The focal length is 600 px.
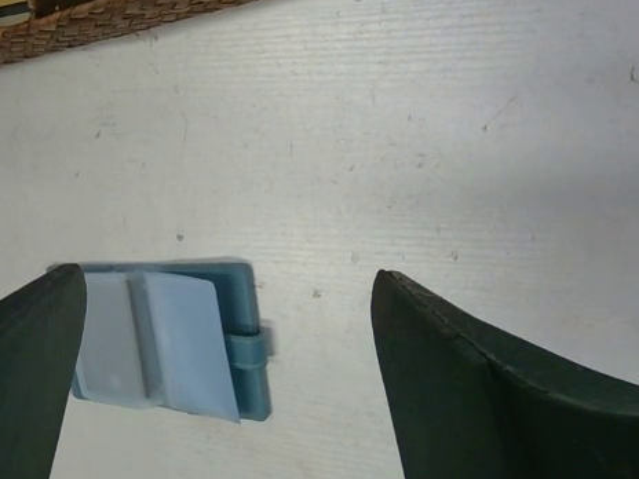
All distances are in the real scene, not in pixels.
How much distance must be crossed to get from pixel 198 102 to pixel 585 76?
0.663 ft

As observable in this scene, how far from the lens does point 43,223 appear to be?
1.325 feet

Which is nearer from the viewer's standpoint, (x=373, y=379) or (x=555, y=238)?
(x=555, y=238)

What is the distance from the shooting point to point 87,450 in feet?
1.48

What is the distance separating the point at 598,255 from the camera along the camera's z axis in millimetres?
311

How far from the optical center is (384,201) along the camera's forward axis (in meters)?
0.33

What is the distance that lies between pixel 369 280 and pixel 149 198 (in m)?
0.15

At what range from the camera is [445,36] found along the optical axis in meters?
0.30

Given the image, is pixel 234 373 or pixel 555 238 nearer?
pixel 555 238

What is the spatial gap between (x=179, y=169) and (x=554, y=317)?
8.81 inches

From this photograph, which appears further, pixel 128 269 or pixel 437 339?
pixel 128 269

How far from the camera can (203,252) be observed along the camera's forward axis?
37.3 centimetres

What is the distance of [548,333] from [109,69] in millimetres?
294

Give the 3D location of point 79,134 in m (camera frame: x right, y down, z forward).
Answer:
(-0.159, -0.070, 0.376)

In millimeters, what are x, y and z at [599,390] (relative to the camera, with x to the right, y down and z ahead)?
(34, 18, 80)

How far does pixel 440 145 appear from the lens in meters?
0.32

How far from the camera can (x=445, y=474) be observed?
0.10 m

